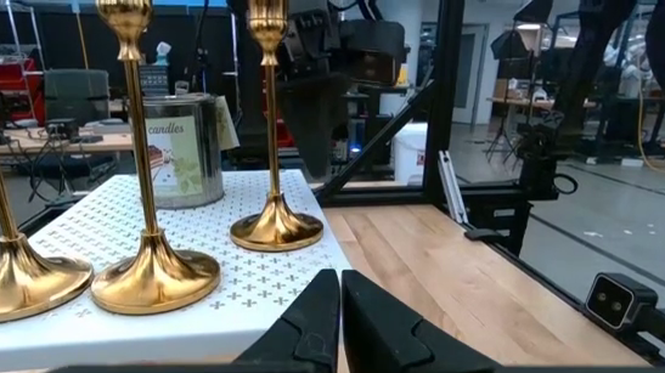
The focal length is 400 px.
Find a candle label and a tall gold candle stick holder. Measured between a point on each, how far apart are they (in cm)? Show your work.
Candle label: pixel (173, 145), depth ~ 30.6 cm
Tall gold candle stick holder: pixel (29, 283), depth ~ 19.3 cm
Gap across the image ~ 9.7 cm
Depth gap = 30.6 - 19.3 = 11.3 cm
Distance = sqrt(gap across the image**2 + depth gap**2) = sqrt(9.7**2 + 11.3**2) = 14.9 cm
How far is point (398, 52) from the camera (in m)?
0.33
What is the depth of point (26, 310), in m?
0.18
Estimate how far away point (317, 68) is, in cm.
31.0
